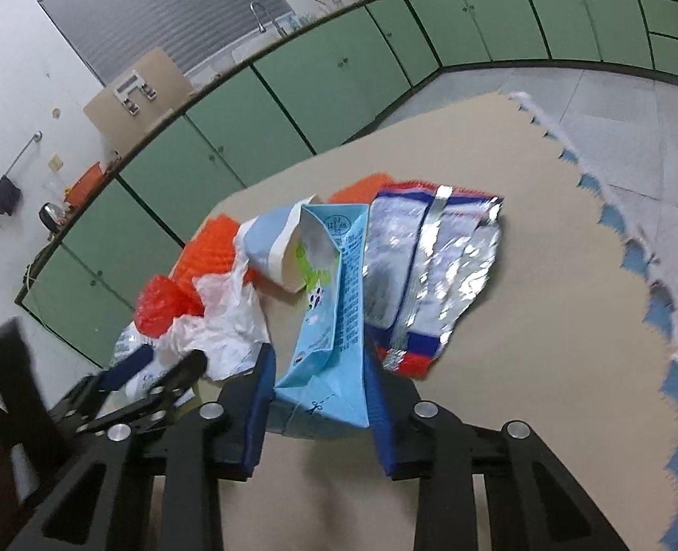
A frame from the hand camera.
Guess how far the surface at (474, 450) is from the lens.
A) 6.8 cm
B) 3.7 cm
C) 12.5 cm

A) 6.8 cm

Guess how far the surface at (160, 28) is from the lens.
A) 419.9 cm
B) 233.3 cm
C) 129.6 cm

C) 129.6 cm

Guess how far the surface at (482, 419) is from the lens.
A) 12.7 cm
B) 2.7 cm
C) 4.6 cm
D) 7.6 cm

A) 12.7 cm

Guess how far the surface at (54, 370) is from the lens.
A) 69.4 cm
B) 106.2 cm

B) 106.2 cm

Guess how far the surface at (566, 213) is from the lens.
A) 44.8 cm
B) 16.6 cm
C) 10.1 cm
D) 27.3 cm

B) 16.6 cm

